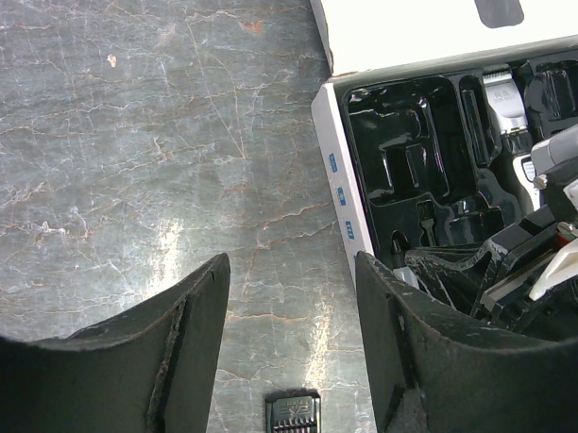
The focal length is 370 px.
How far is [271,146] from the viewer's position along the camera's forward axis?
1.100 ft

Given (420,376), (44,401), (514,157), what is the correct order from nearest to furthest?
(44,401), (420,376), (514,157)

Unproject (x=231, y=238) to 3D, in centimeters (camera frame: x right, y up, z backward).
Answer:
(-5.0, -1.9, -32.7)

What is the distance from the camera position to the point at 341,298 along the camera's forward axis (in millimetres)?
342

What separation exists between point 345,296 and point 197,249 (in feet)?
0.460

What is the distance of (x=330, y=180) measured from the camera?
33.7cm

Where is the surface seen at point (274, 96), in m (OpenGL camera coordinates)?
(-0.013, 0.109, -0.337)

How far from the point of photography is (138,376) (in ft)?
0.208

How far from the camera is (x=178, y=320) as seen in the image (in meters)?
0.086

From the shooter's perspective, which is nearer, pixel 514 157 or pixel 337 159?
pixel 337 159

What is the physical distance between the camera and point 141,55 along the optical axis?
0.319 meters

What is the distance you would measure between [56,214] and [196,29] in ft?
0.651

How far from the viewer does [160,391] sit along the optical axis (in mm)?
74

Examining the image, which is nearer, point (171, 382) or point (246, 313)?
point (171, 382)

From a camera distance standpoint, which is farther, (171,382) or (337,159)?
(337,159)

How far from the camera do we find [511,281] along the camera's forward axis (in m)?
0.166

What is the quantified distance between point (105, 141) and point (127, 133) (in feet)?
0.061

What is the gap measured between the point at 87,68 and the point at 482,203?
35.6cm

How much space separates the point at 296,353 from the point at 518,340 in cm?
28.8

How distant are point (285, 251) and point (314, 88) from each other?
0.154m

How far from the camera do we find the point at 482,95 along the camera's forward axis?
1.038ft

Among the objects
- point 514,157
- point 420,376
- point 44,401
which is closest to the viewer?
point 44,401

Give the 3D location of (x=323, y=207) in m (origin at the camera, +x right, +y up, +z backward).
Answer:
(0.032, 0.009, -0.342)
